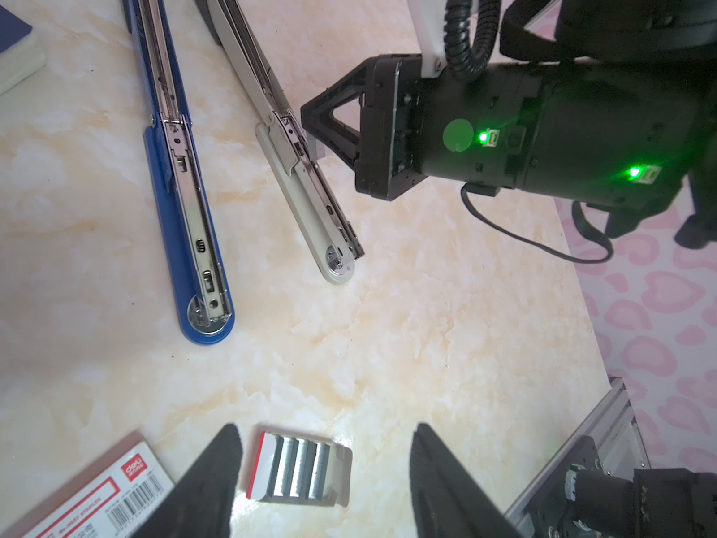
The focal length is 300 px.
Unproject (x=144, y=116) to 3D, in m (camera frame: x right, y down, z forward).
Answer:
(-0.160, -0.106, 0.207)

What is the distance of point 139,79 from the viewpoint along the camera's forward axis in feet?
0.69

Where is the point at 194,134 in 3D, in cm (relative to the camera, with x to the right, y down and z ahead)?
(-13.2, -10.1, 22.8)

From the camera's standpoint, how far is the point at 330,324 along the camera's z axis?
27.1 cm

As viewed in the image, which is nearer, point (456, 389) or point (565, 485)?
point (456, 389)

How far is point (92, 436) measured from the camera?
6.15 inches

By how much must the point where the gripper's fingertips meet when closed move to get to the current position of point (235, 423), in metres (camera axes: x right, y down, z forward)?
(-0.076, 0.051, 0.112)

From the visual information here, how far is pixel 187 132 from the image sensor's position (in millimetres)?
198

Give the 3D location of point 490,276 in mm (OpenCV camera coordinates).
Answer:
(182, 10, 450)

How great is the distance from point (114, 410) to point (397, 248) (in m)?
0.28

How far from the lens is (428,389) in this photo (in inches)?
12.97

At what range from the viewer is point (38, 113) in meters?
0.17

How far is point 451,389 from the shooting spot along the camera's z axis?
352mm

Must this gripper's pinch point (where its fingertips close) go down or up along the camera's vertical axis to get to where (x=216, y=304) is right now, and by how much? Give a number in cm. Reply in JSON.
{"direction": "up", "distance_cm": 2.9}

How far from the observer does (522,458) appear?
0.41 metres

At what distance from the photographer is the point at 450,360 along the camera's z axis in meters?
0.36

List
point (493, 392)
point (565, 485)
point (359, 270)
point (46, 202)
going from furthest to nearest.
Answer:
point (565, 485) > point (493, 392) > point (359, 270) > point (46, 202)

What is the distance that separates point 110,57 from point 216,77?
7.6 centimetres

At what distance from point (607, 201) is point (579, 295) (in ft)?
1.89

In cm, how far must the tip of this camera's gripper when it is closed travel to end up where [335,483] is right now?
18.7

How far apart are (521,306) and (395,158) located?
1.324 feet

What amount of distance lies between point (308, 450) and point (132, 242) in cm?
19.1

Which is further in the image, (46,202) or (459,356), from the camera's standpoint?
(459,356)

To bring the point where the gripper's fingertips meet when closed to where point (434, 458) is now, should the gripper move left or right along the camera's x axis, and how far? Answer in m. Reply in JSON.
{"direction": "right", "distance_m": 0.031}

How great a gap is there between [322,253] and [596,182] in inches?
7.60

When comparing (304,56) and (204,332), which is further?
(304,56)

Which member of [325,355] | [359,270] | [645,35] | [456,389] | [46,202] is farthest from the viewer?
[456,389]
